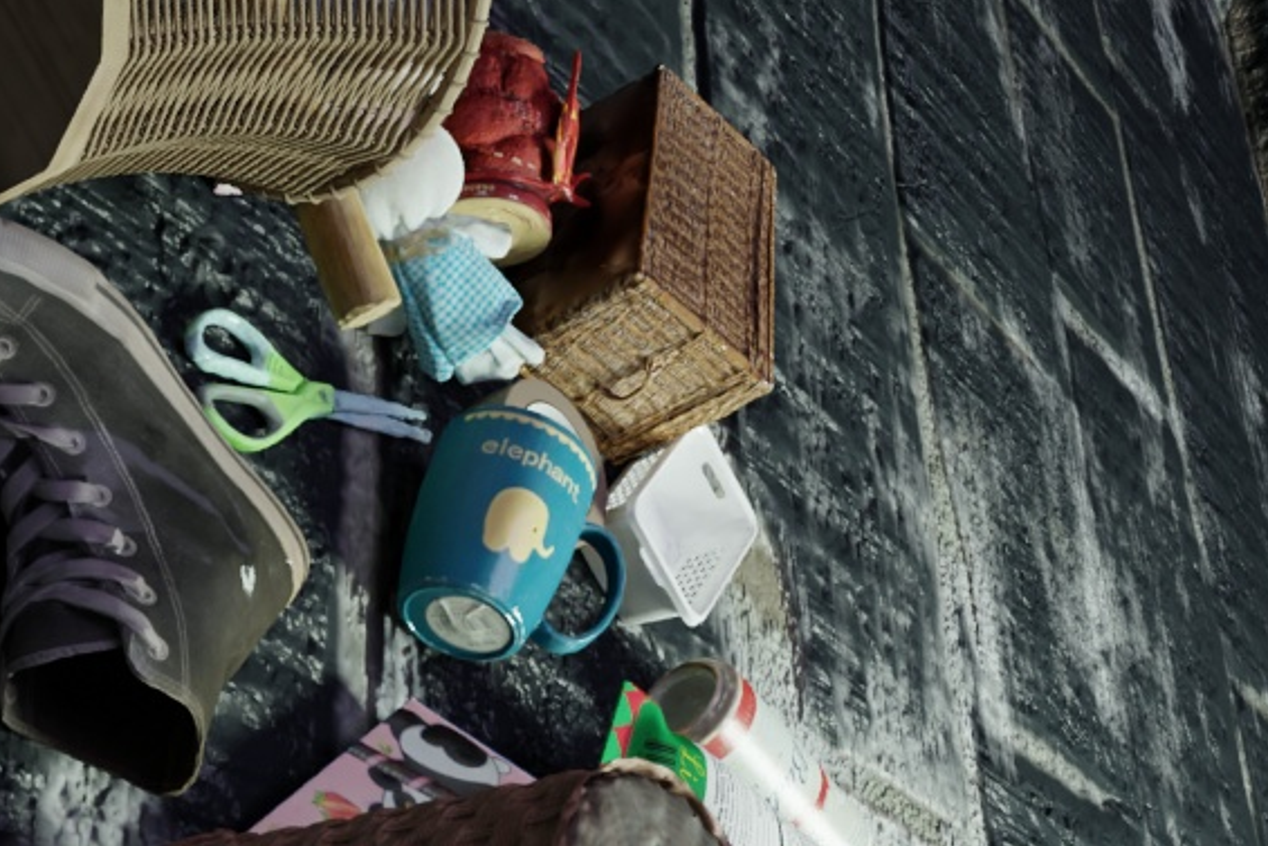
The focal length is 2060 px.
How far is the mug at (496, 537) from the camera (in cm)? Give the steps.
Opposite edges: (510, 384), (510, 657)
True size ≈ 13.2 cm
Size in the image = 657 - 384 = 273 px
Distance = focal length × true size / size in the image = 2060 × 13.2 / 273 = 99.6 cm
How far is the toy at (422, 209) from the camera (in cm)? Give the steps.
Opposite edges: (490, 32), (488, 383)
True size ≈ 17.5 cm
Size in the image = √((490 - 488)² + (383 - 32)²) = 351 px
Distance = focal length × true size / size in the image = 2060 × 17.5 / 351 = 102.7 cm
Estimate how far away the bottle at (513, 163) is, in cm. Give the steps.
Opposite edges: (503, 31), (510, 267)
True size ≈ 12.8 cm
Size in the image = √((510 - 503)² + (267 - 31)²) = 236 px
Distance = focal length × true size / size in the image = 2060 × 12.8 / 236 = 111.7 cm
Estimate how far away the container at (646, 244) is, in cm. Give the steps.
Opposite edges: (640, 77), (638, 456)
True size ≈ 21.8 cm
Size in the image = √((640 - 638)² + (456 - 77)²) = 379 px
Distance = focal length × true size / size in the image = 2060 × 21.8 / 379 = 118.5 cm
